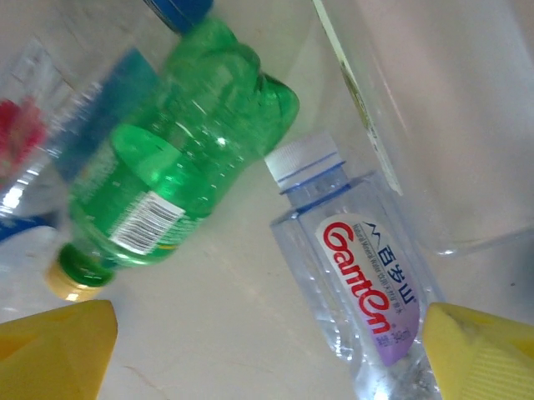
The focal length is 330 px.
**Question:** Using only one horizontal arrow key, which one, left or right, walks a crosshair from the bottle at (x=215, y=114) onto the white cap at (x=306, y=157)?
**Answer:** right

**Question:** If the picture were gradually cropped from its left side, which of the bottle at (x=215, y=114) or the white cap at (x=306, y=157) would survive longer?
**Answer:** the white cap

